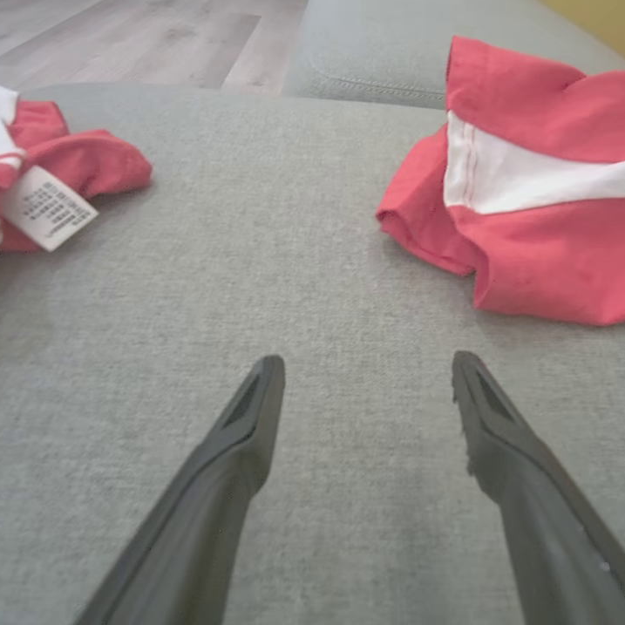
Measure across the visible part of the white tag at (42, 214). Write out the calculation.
True size ≈ 2.5 cm
Endpoints: (26, 234), (66, 186)
Size in pixels = √((66 − 26)² + (234 − 186)²) = 62 px
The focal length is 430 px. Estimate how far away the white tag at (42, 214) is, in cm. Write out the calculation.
Distance = focal length × true size / size in pixels = 430 × 2.5 / 62 = 17.3 cm
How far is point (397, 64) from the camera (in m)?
0.503
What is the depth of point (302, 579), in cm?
11.1
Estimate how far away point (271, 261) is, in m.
0.182
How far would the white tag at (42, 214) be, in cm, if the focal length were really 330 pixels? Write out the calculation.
Distance = focal length × true size / size in pixels = 330 × 2.5 / 62 = 13.3 cm
